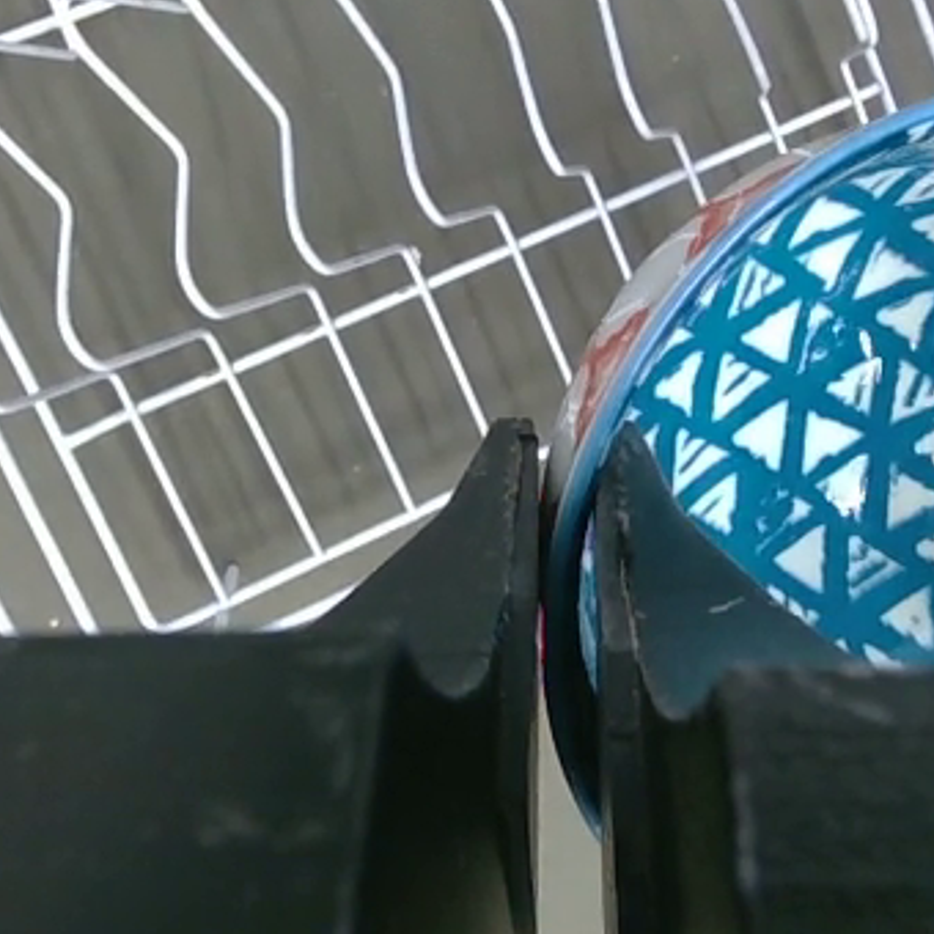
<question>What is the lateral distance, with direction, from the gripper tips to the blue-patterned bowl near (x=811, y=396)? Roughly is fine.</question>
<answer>right: 4 centimetres</answer>
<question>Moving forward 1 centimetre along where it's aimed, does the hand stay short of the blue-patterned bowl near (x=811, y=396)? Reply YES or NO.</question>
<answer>YES</answer>
